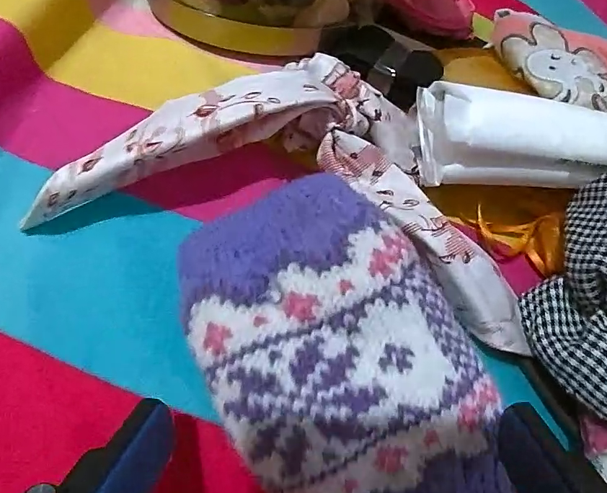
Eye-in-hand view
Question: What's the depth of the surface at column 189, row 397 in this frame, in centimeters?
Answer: That's 12.4 centimeters.

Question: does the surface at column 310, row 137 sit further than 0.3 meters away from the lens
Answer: no

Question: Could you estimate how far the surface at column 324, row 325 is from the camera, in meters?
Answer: Roughly 0.110 meters from the viewpoint.

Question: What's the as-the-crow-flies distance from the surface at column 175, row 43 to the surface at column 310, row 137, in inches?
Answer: My estimate is 3.5 inches.

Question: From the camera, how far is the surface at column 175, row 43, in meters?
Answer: 0.191 meters from the camera.

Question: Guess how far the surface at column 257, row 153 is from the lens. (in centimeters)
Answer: Somewhere near 16.7 centimeters.

